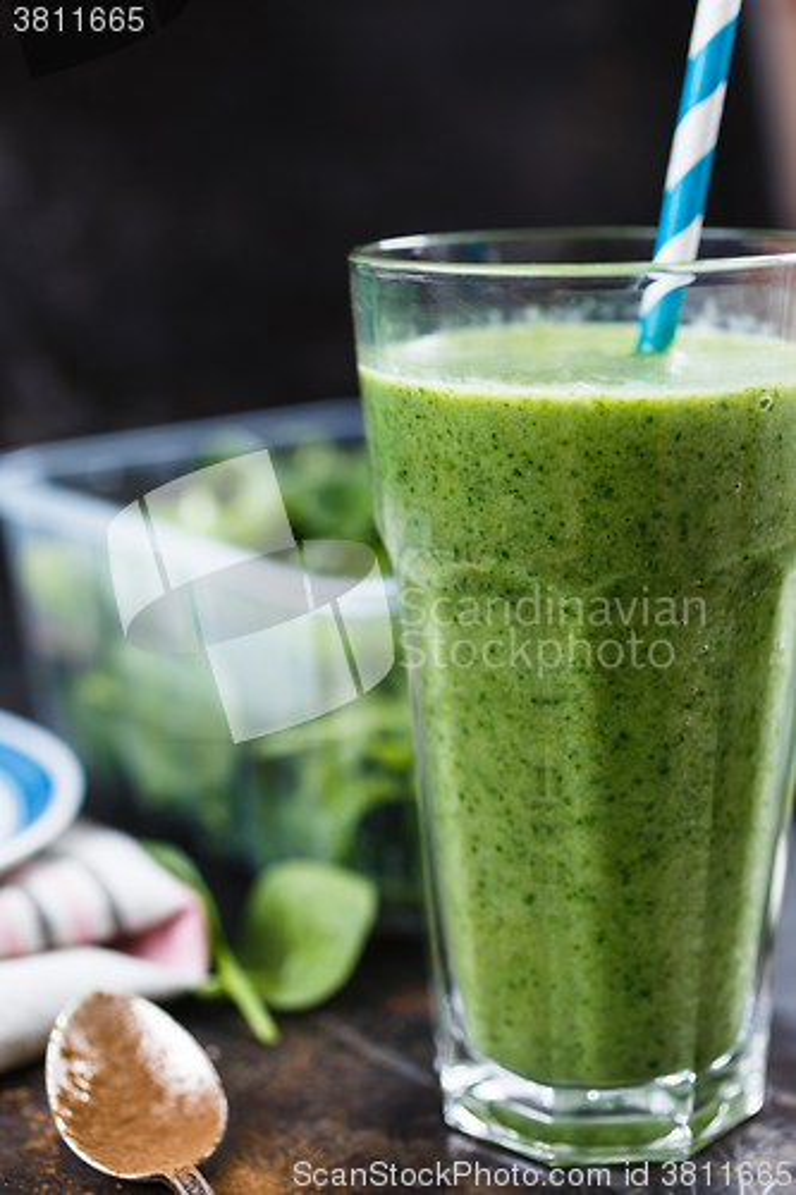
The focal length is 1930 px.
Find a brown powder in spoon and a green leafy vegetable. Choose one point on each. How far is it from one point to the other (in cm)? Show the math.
Brown powder in spoon: pixel (137, 1088), depth ≈ 35.3 cm
Green leafy vegetable: pixel (221, 950), depth ≈ 40.0 cm
Offset across the image ≈ 2.0 cm
Depth offset = 40.0 - 35.3 = 4.7 cm
Total distance = sqrt(offset across the image^2 + depth offset^2) = sqrt(2.0^2 + 4.7^2) = 5.1 cm
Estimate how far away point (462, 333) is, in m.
0.346
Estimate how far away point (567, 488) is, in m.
0.320
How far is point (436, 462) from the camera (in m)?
0.331
